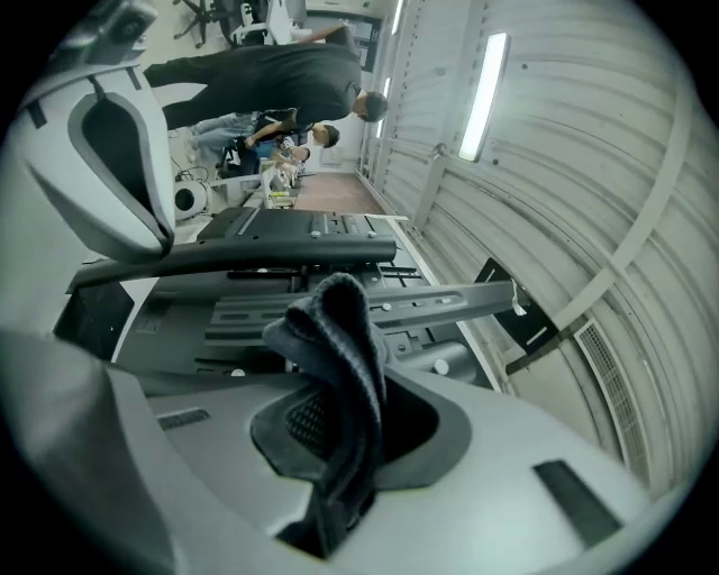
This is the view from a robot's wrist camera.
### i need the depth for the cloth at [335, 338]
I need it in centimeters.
6.9 cm.

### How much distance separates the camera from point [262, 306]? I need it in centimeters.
19.6 cm.

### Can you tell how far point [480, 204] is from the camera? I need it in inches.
56.0 in.

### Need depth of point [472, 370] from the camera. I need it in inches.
5.0 in.

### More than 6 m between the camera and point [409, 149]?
No.

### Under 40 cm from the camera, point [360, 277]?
Yes.

